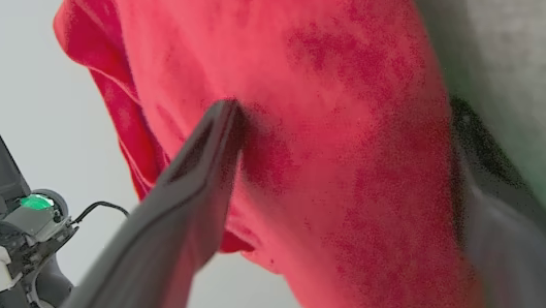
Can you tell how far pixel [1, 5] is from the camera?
0.828 m
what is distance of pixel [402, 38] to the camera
0.083 m
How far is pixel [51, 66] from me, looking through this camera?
0.864 m
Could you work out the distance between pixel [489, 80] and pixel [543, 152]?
0.015 m
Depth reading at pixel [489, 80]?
0.082 m
